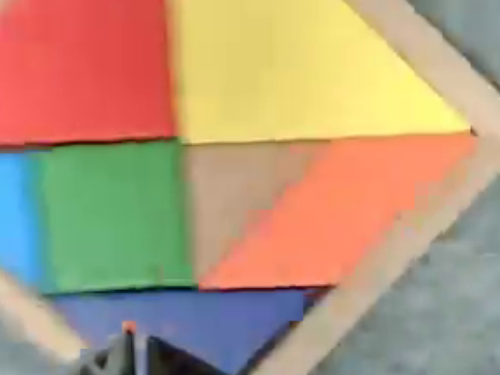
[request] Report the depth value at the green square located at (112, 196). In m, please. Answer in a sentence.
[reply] The green square located at (112, 196) appears at a camera distance of 0.182 metres.
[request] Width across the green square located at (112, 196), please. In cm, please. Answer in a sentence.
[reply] To grasp the green square located at (112, 196), the gripper must open about 3.3 centimetres.
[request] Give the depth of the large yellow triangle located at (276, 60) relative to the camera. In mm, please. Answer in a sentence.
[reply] Looking through the camera, the large yellow triangle located at (276, 60) is about 177 millimetres away.
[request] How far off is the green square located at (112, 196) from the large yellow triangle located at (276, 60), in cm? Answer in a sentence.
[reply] The Euclidean distance from the large yellow triangle located at (276, 60) to the green square located at (112, 196) measures 4.8 centimetres.
